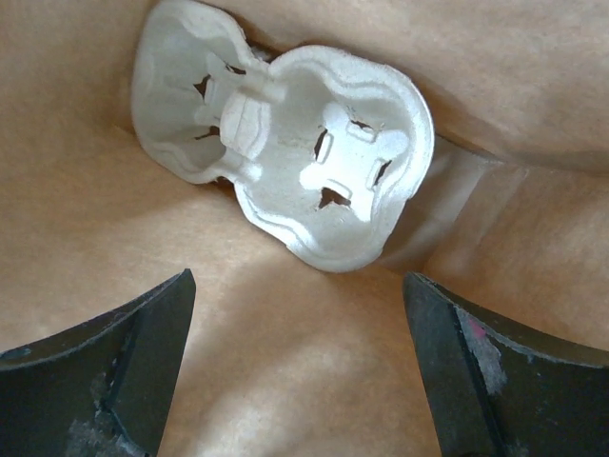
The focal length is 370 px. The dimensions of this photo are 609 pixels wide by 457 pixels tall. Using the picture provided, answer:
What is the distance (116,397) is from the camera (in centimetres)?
8.7

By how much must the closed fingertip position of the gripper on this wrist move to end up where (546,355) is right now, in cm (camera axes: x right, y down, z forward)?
(4.7, 0.2, -8.2)

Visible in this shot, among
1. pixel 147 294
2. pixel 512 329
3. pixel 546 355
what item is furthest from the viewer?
pixel 147 294

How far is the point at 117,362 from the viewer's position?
8.8 centimetres

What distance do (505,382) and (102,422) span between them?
0.285 feet

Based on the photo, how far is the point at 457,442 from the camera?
10.0 centimetres

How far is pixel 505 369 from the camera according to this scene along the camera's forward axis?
0.076 m

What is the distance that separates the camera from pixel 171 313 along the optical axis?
0.124 m

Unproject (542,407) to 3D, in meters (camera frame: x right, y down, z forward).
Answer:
(0.042, 0.031, 0.064)

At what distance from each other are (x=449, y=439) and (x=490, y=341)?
1.64 inches

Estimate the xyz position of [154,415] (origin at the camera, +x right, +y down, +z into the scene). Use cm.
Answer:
(-4.4, 5.5, 10.9)

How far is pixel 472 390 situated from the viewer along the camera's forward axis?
0.091 m

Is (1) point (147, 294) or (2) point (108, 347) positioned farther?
(1) point (147, 294)

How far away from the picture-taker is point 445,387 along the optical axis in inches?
4.22

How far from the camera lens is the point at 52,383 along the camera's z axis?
65 mm

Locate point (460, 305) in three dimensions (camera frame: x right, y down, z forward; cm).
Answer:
(4.5, 2.1, 10.5)

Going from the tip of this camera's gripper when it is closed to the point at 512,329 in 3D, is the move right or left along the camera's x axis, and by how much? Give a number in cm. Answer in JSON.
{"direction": "right", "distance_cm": 5.2}

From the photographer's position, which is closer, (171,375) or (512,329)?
(512,329)

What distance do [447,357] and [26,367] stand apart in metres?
0.098

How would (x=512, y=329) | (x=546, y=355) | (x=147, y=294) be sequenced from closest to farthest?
(x=546, y=355), (x=512, y=329), (x=147, y=294)

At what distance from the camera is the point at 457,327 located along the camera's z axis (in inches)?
3.90

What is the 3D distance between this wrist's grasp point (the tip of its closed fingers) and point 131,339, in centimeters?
6.9

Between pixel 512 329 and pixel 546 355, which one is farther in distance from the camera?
pixel 512 329

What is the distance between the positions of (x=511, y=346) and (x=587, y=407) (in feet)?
0.068
